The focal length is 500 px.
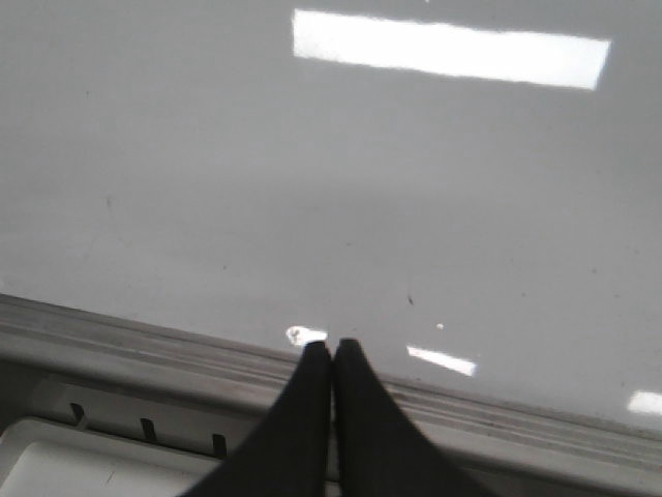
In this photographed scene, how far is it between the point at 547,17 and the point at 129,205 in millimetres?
155

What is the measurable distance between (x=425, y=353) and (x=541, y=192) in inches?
2.61

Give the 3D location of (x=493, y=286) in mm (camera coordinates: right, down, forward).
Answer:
(53, 16, 168)

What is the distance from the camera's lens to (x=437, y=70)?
17.3 centimetres

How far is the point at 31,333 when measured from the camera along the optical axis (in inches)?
6.32

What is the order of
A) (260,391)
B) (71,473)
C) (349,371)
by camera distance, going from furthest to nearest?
(71,473) → (260,391) → (349,371)

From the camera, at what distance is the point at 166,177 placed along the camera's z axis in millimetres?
171

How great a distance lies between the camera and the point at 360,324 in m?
0.168

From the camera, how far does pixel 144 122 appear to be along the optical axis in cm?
17.3

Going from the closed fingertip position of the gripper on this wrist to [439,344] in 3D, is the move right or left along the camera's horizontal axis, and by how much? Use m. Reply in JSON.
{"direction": "right", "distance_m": 0.034}

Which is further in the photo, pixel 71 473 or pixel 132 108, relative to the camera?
pixel 71 473

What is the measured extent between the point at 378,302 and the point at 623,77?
0.369ft

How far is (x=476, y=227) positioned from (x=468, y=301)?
2.5cm

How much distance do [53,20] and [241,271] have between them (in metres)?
0.109

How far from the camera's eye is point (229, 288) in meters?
0.169

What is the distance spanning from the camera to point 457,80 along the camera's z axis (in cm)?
17.3

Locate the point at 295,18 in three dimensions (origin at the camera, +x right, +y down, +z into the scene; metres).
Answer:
(-0.014, -0.075, 0.174)

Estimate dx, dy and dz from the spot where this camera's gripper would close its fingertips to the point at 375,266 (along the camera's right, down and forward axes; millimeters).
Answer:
(13, -22, 52)

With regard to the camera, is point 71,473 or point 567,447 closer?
point 567,447

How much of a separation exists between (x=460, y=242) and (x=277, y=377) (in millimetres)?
74

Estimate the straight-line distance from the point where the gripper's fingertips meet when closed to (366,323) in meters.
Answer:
0.052

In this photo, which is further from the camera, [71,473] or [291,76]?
[71,473]

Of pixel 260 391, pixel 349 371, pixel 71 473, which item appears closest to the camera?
pixel 349 371

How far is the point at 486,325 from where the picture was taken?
16.8cm

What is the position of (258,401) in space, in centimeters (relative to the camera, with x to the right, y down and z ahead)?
(-2.5, 5.2, 16.2)

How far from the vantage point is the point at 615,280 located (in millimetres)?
168

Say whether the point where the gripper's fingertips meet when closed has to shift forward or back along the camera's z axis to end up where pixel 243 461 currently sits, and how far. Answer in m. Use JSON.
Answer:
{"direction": "back", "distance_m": 0.048}
